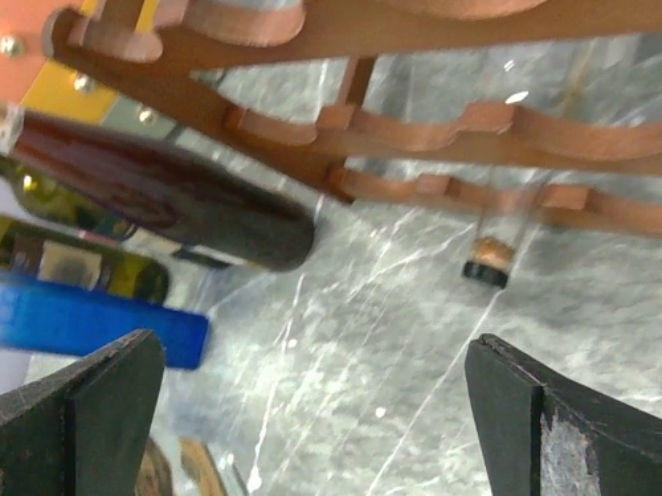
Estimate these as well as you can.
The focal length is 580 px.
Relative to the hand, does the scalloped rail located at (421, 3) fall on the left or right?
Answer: Right
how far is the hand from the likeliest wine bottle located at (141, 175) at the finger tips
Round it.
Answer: ~29 centimetres
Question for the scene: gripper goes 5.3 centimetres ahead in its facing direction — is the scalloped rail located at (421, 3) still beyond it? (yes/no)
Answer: Yes
